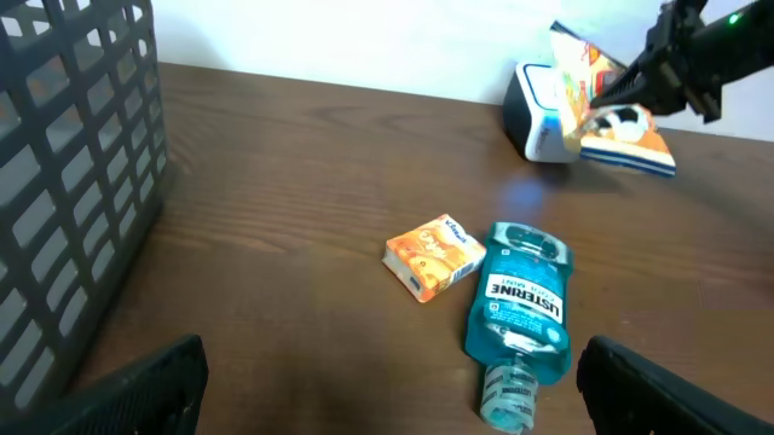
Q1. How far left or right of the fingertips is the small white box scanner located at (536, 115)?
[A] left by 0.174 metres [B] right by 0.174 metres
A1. B

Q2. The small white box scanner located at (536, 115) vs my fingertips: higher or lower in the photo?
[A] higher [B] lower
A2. A

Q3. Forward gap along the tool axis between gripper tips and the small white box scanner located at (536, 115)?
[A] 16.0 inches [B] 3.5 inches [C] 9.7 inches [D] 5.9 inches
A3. A

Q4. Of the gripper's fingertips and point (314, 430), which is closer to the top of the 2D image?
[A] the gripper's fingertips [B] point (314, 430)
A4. A

